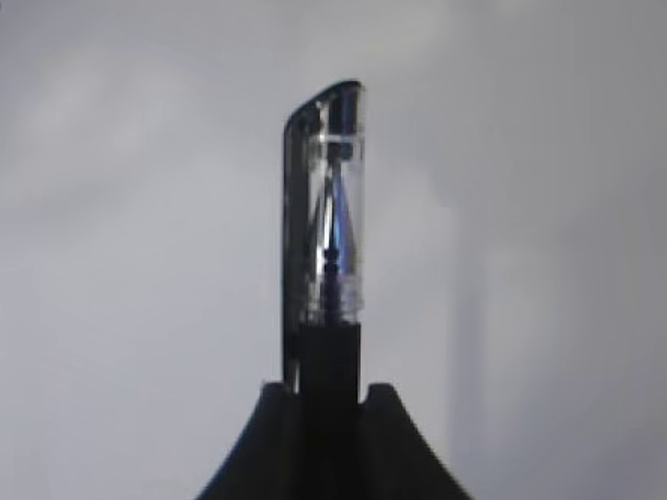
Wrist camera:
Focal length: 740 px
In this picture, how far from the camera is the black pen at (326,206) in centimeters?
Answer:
It's 11.5 centimetres away.
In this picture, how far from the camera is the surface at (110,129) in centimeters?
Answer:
It's 25.2 centimetres away.
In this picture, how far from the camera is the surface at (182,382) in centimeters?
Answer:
It's 24.8 centimetres away.
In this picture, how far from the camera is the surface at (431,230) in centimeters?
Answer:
It's 22.8 centimetres away.
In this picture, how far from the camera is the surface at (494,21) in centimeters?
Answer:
It's 22.2 centimetres away.
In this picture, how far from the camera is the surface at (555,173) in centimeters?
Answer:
It's 21.9 centimetres away.
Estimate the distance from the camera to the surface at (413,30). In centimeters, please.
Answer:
22.8 centimetres or so.
